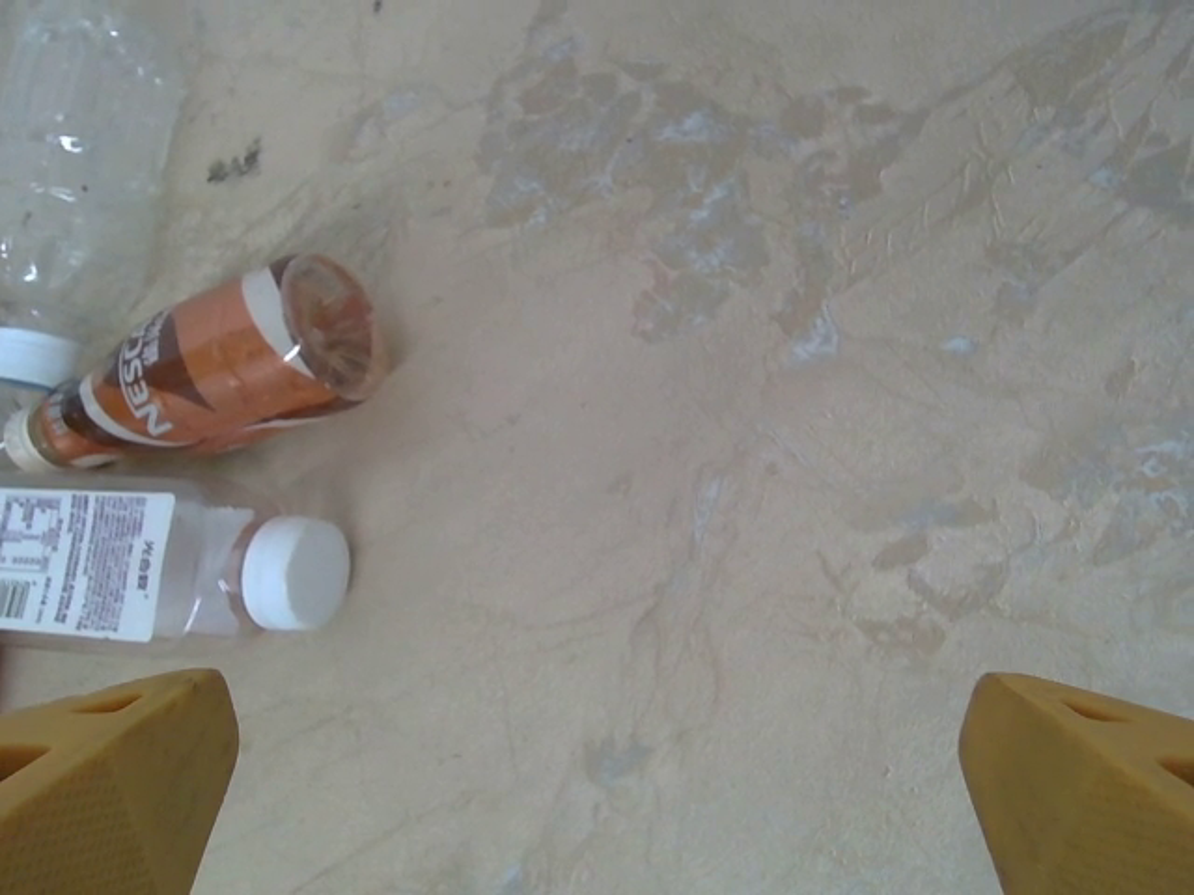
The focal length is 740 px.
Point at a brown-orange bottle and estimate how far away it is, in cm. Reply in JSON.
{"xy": [224, 373], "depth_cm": 24.7}
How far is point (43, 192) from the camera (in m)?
0.290
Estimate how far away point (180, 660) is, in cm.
28.7
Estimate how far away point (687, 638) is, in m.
0.250
